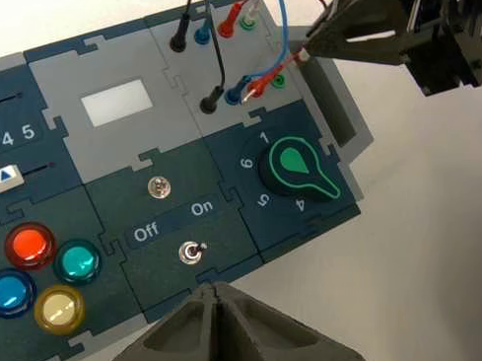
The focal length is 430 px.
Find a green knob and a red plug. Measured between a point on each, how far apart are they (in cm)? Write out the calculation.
Green knob: at (293, 176), depth: about 32.2 cm
Red plug: at (226, 27), depth: about 34.8 cm
Gap in the image plane: about 13.4 cm
Depth gap = 34.8 - 32.2 = 2.6 cm
Straight-line distance = sqrt(gap in the image plane^2 + depth gap^2) = sqrt(13.4^2 + 2.6^2) = 13.6 cm
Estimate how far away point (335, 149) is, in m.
0.361
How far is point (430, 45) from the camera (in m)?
0.219
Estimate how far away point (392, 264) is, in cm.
45.7
